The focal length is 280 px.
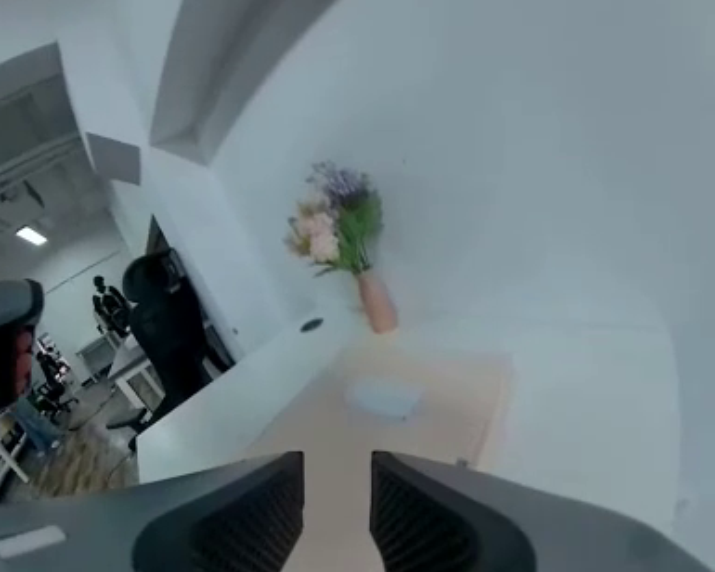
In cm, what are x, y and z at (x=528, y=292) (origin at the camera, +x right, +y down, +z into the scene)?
(26.5, 0.5, 39.9)

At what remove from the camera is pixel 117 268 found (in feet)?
15.670

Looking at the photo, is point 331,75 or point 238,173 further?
point 238,173

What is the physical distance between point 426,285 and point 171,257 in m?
1.148

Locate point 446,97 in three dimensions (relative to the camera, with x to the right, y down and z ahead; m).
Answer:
(0.124, -0.262, 0.348)

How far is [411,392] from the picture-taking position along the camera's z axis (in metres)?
0.385

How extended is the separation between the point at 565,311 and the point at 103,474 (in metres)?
3.546

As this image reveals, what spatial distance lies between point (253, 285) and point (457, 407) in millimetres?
935

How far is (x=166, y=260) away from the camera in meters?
1.099

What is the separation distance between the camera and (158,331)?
966 millimetres

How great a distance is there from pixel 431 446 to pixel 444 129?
42.0 centimetres

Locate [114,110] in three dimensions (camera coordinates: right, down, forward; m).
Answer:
(-0.834, -0.648, 0.710)

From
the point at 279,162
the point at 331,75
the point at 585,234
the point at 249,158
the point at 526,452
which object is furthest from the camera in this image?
the point at 249,158

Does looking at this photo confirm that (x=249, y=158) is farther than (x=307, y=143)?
Yes

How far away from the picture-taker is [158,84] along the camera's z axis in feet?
1.765

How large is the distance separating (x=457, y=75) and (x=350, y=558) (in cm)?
56.4

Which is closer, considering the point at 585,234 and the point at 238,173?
the point at 585,234

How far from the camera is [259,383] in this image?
0.564 meters

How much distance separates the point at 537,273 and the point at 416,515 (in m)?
0.405

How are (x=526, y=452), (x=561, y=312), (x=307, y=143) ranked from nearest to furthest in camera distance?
(x=526, y=452), (x=561, y=312), (x=307, y=143)

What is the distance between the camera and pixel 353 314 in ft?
2.361

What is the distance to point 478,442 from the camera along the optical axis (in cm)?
26.5

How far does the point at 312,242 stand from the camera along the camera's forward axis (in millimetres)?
419
